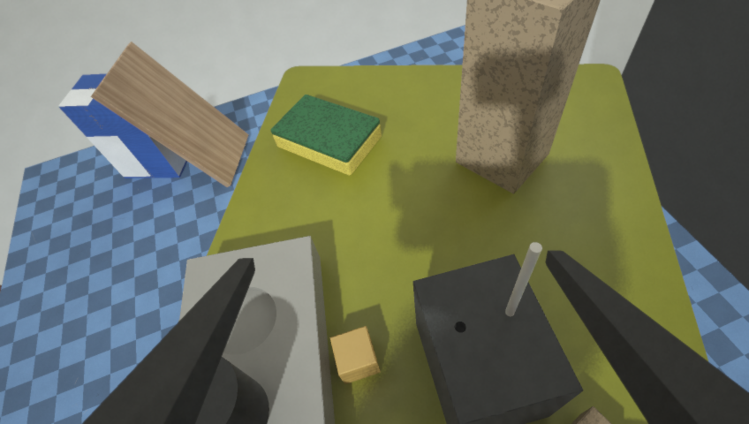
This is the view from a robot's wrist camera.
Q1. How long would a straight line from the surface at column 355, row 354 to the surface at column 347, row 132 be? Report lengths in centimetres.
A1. 21

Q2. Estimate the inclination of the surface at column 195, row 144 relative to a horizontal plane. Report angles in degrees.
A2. 60

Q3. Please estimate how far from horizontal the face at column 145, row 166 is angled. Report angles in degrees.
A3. 90

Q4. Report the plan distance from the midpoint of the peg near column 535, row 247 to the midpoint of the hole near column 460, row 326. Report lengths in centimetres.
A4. 3

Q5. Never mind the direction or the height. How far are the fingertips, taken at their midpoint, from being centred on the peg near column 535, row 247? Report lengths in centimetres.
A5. 6

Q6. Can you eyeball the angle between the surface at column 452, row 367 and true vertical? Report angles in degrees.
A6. 90

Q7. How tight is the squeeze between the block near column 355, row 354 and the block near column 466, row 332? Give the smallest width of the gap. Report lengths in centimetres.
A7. 3

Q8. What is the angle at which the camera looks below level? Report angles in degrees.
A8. 54

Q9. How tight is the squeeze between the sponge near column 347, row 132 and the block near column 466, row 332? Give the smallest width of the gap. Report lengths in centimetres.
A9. 16

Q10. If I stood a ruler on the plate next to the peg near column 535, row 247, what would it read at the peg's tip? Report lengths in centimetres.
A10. 7

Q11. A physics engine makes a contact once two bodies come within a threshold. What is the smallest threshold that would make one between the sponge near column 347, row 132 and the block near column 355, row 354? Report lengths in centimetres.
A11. 16

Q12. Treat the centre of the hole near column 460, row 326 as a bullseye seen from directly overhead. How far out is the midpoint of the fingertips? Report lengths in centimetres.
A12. 3

